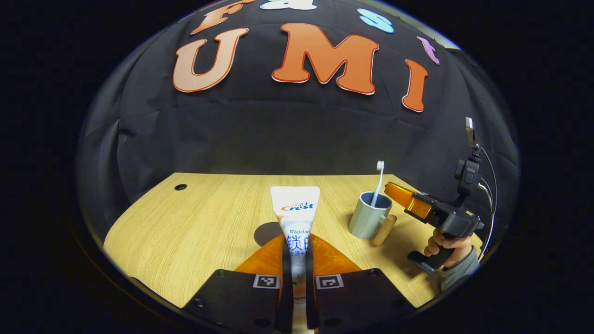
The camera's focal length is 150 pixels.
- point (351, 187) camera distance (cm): 56.2
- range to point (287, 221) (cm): 10.7
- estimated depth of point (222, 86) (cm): 36.1
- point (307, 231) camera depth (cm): 10.7
